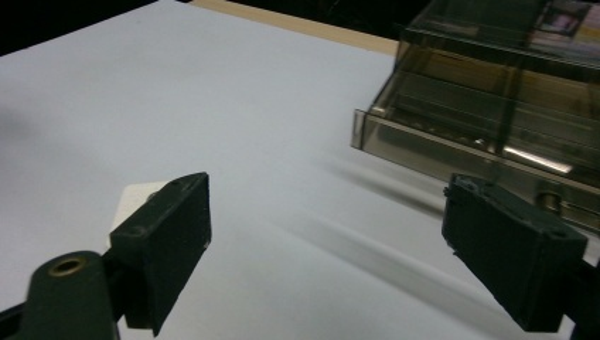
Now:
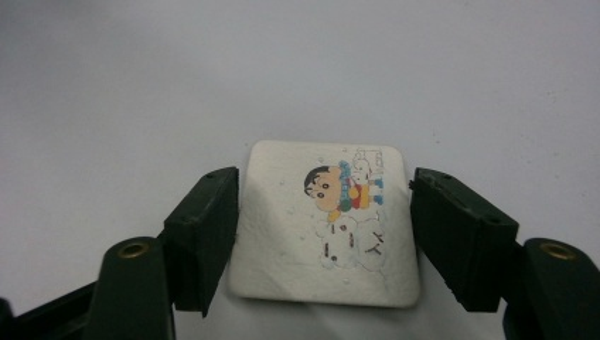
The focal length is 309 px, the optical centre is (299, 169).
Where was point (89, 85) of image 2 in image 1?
[35, 177]
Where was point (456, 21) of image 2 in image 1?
[247, 113]
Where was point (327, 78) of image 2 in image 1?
[172, 153]
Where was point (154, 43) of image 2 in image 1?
[75, 149]
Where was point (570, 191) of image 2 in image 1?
[280, 186]
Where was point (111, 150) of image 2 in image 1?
[49, 207]
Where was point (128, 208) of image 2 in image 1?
[59, 231]
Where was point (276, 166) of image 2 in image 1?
[136, 197]
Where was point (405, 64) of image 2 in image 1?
[214, 140]
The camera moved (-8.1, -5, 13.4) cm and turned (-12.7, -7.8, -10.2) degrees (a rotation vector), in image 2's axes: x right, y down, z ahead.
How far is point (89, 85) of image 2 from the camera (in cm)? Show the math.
In image 1: (35, 177)
Lens distortion: small
With the camera's turn undone = (35, 177) rotated by (12.7, 7.8, 10.2) degrees = (102, 70)
Disparity in y = 70 - 85 = -15 px
Pixels from centre = 70 - 169 = -99 px
Depth = (focal length × move down - pixels from centre × move ahead) / disparity = (309 × (-5) - (-99) × 13.4) / (-15) = (-1545 - (-1326.6)) / (-15) = -218.4 / (-15) = 14.6 cm
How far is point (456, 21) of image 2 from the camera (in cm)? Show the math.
In image 1: (247, 113)
Lens distortion: small
With the camera's turn undone = (247, 113) rotated by (12.7, 7.8, 10.2) degrees = (305, 34)
Disparity in x = 305 - 456 = -151 px
Pixels from centre = 305 - 299 = 6 px
Depth = (focal length × move right - pixels from centre × move ahead) / disparity = (309 × (-8.1) - 6 × 13.4) / (-151) = (-2502.9 - 80.4) / (-151) = -2583.3 / (-151) = 17.1 cm
